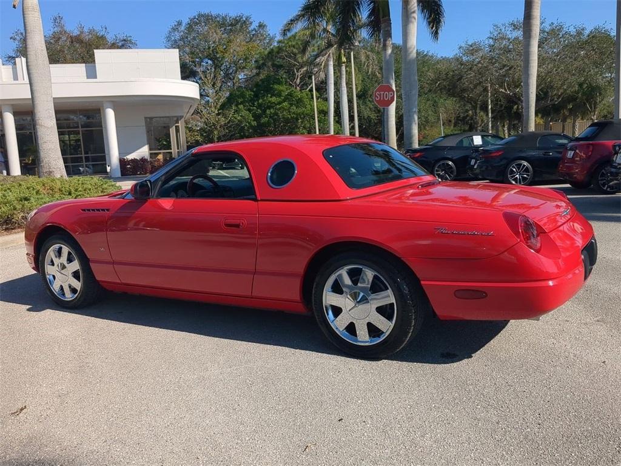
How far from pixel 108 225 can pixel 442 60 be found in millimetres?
47538

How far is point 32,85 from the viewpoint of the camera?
1373 centimetres

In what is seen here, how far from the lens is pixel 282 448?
2.86 metres

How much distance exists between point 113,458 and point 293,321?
211 centimetres

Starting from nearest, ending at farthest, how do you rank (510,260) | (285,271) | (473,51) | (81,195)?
(510,260)
(285,271)
(81,195)
(473,51)

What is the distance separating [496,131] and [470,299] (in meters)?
50.0

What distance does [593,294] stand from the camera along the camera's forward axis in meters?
5.00

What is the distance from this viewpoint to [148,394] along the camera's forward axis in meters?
3.53

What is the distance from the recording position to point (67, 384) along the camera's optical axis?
3744 mm

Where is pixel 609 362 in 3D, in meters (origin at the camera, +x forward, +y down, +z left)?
(3.60, 0.86, -2.00)

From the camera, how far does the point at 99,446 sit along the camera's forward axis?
2.97 m

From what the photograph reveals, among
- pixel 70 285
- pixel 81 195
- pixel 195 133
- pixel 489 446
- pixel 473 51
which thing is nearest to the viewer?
pixel 489 446

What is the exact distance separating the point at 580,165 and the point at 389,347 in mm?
8631

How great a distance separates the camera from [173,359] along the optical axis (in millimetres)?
4062

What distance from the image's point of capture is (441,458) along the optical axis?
8.81 ft

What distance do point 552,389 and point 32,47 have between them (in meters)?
14.4

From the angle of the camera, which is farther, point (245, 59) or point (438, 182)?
point (245, 59)

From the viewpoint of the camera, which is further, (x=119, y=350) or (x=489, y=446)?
(x=119, y=350)

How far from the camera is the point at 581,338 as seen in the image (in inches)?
158

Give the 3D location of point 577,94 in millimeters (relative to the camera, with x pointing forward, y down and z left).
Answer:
(34844, -8922, -17276)

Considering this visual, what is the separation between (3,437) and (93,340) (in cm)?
147

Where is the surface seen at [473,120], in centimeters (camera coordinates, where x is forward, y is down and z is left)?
(5125, -1070, -1549)

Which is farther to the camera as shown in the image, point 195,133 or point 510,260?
point 195,133
